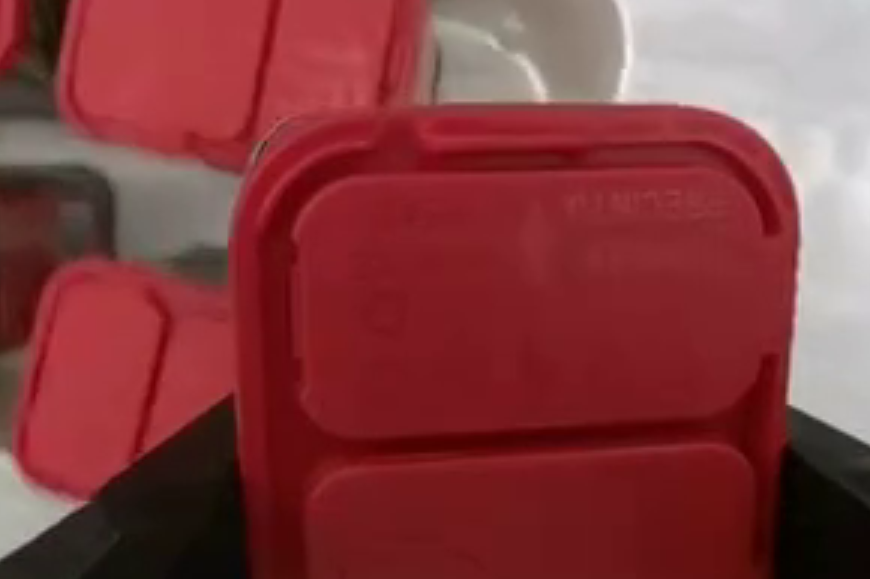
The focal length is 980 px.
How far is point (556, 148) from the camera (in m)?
0.079
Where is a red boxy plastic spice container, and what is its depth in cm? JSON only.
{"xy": [508, 430], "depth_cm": 8.1}
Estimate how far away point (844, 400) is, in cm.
25.8
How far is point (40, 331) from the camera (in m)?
0.185
